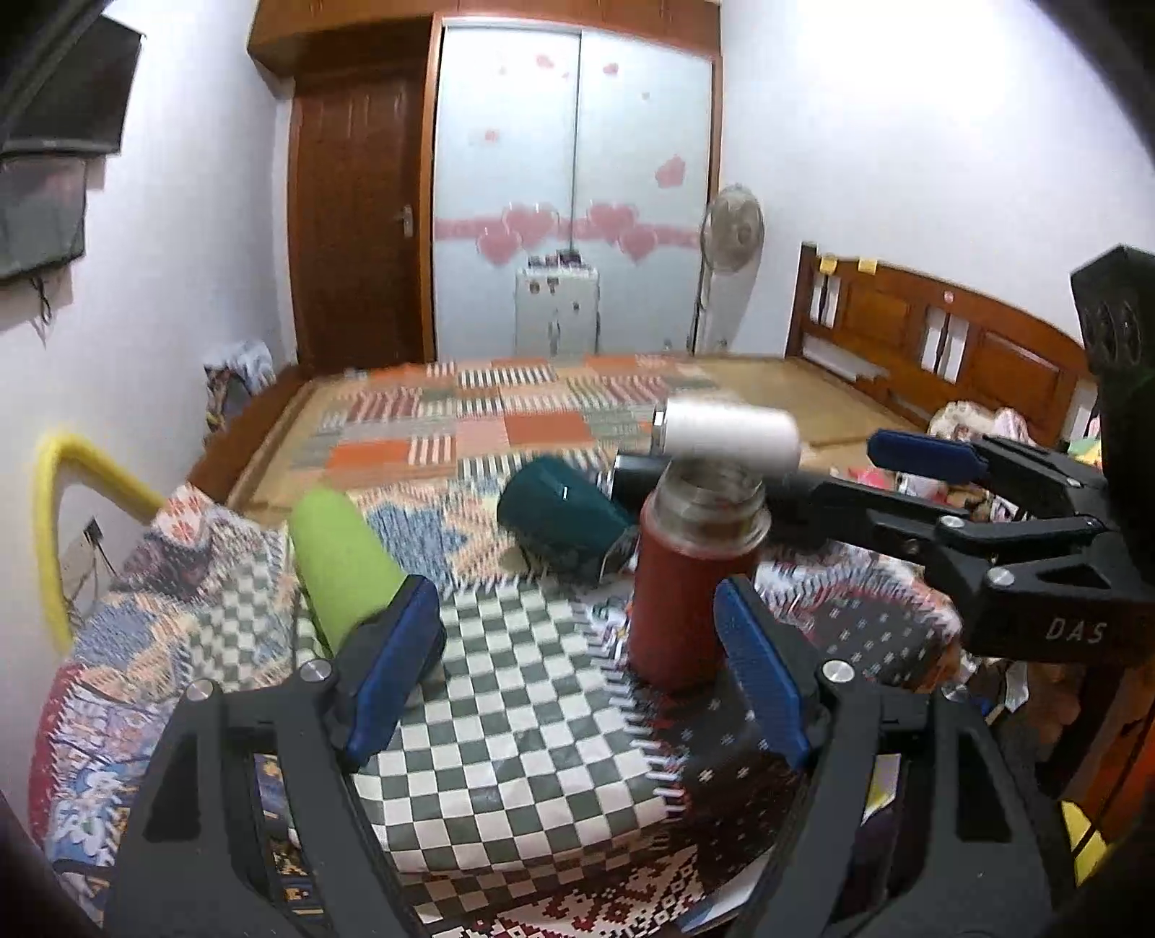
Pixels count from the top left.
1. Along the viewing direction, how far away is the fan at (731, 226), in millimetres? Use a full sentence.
Seen from the camera, the fan at (731, 226) lies at a depth of 1689 millimetres.
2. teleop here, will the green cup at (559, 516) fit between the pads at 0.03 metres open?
No.
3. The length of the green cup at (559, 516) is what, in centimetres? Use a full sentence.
The longest visible dimension of the green cup at (559, 516) is 9.9 centimetres.
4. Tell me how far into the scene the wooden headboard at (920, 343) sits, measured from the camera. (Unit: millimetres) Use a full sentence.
The distance from the camera to the wooden headboard at (920, 343) is 1113 millimetres.
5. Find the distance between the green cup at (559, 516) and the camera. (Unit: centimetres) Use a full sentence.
From the viewpoint of this photo, the green cup at (559, 516) is 29.5 centimetres away.
